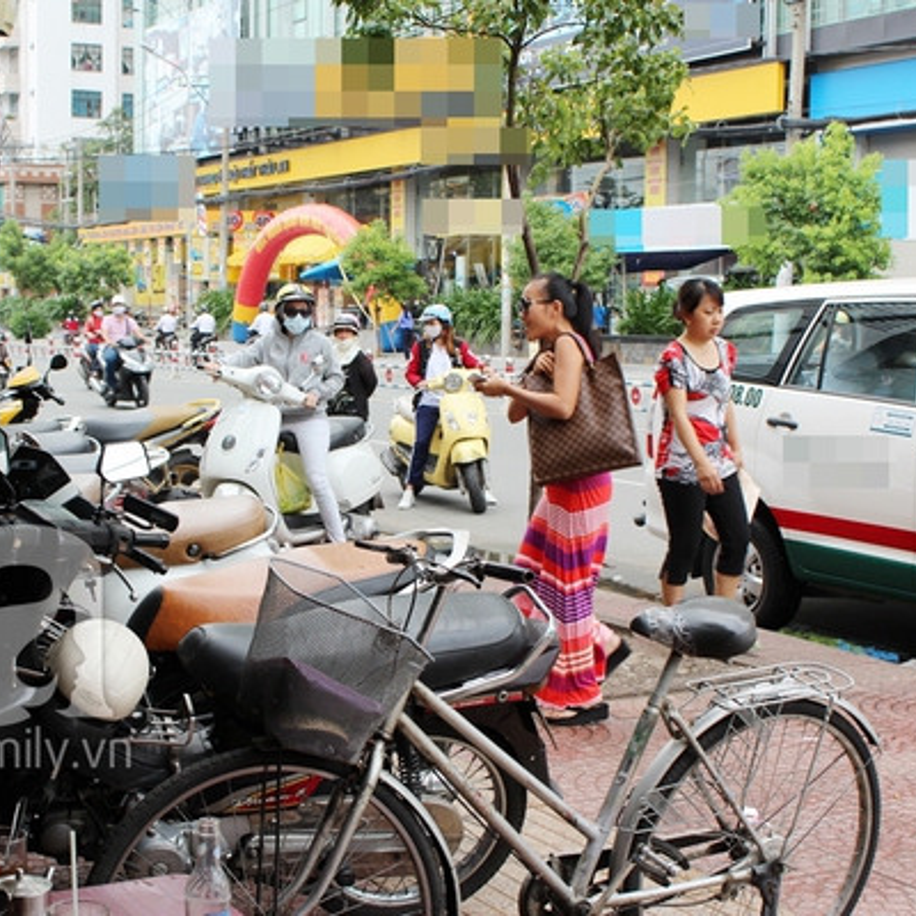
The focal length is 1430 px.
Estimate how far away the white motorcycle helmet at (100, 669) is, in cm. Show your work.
Endpoints: (101, 618), (101, 720)
True size ≈ 23.7 cm
Size in the image = 720 − 618 = 102 px
Distance = focal length × true size ÷ size in the image = 1430 × 23.7 ÷ 102 = 332.3 cm
